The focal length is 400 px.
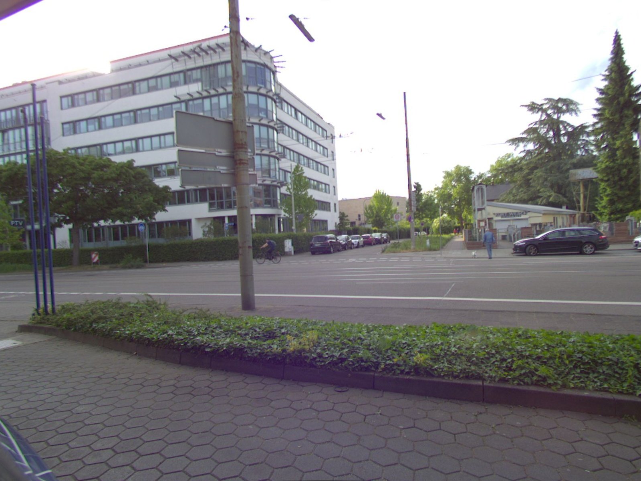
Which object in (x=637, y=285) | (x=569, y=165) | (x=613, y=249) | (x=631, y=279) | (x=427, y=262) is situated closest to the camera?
(x=637, y=285)

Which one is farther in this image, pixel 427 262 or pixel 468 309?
pixel 427 262

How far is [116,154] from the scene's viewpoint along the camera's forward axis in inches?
1822

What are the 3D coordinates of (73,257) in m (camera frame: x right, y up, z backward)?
(-23.06, -1.53, -37.88)

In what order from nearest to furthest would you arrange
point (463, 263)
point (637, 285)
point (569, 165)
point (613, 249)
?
point (637, 285), point (463, 263), point (613, 249), point (569, 165)

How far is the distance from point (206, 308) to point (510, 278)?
9.38 metres

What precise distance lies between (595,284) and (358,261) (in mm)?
15439

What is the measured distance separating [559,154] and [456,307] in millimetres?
80538

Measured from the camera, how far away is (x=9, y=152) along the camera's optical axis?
167ft

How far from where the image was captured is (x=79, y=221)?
33603 millimetres

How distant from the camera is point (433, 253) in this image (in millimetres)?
28424

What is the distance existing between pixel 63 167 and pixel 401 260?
25362 millimetres

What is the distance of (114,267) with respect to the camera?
31.4m

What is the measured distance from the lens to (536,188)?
69.5 m

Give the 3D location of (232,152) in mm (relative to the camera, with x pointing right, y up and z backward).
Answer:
(-2076, 2023, -9464)

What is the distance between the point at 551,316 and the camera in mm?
7233

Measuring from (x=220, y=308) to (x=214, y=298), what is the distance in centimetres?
253

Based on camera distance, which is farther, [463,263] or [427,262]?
[427,262]

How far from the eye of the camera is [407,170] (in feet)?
99.4

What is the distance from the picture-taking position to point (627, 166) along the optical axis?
123ft

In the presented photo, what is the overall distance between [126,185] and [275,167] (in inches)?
624

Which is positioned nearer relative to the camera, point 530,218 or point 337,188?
point 530,218

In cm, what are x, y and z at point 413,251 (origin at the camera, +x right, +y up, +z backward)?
(702, -78, -2998)
